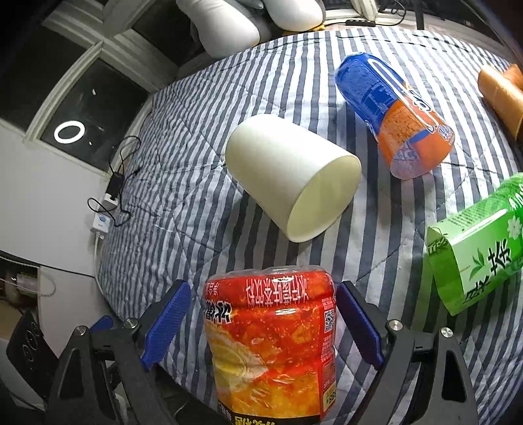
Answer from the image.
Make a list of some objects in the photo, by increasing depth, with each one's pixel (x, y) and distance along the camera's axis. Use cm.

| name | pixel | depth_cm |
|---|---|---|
| blue and orange bottle | [413, 139] | 10.0 |
| white paper cup | [303, 181] | 10.8 |
| white power plug | [100, 225] | 41.3 |
| black power adapter | [115, 185] | 42.9 |

